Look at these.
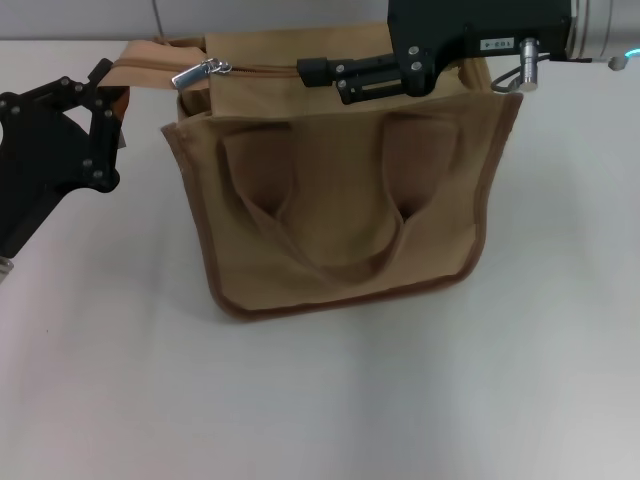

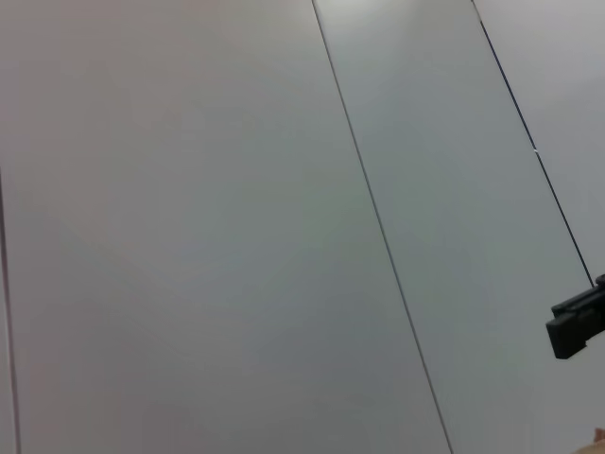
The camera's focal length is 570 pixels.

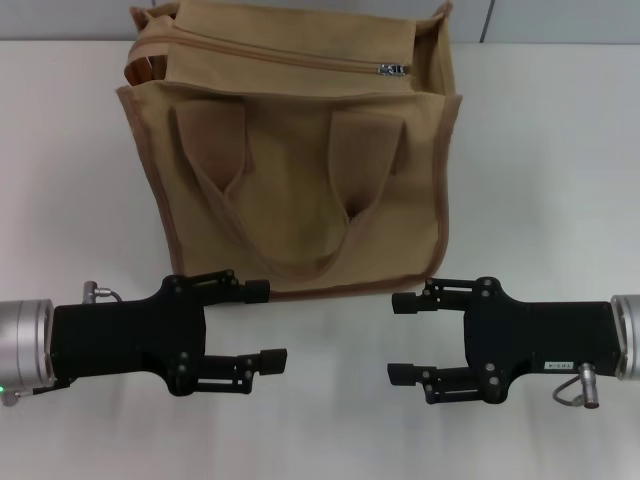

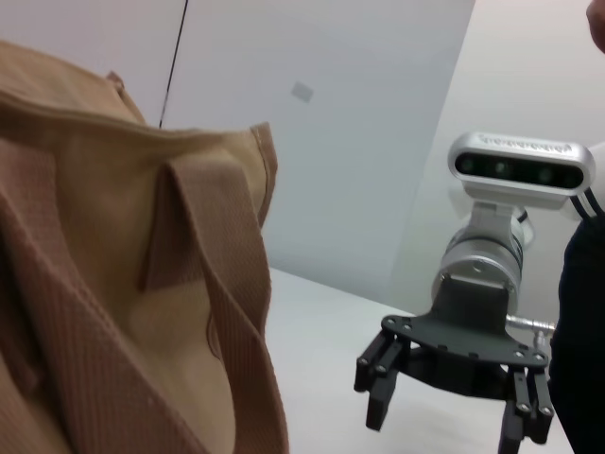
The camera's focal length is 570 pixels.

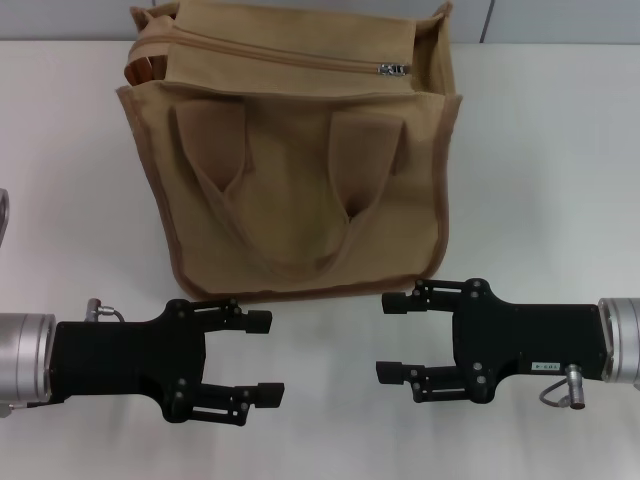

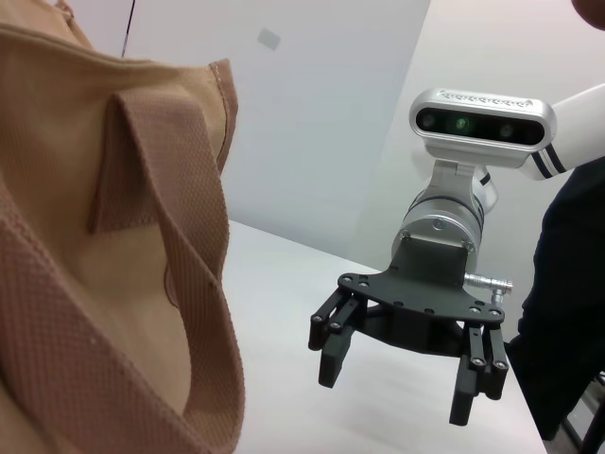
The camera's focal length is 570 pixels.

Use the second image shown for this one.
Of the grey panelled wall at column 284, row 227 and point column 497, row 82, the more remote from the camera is point column 497, row 82.
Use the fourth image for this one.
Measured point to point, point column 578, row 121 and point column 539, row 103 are 4.3 in apart.
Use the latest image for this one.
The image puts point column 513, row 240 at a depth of 64.7 in.
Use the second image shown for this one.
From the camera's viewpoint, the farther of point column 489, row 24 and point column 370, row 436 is point column 489, row 24.
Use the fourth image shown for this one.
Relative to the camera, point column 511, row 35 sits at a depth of 58.0 in.
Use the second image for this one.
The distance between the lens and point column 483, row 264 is 26.7 in.
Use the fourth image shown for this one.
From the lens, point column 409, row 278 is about 59.3 in away.
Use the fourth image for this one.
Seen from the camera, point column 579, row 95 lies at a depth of 58.6 in.
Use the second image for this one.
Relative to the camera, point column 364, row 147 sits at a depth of 25.9 in.
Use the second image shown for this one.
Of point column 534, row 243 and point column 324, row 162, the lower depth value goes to point column 324, row 162.
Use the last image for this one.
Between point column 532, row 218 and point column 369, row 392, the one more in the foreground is point column 369, row 392.
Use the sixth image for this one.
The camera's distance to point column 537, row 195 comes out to 63.0 in.
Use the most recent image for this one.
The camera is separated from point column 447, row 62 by 60.1 in.
